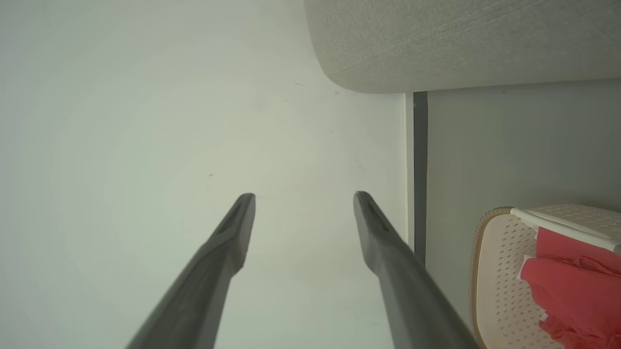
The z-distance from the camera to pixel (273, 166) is sixty centimetres.
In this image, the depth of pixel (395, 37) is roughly twenty-two centimetres.
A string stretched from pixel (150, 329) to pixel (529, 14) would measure twenty-one centimetres.
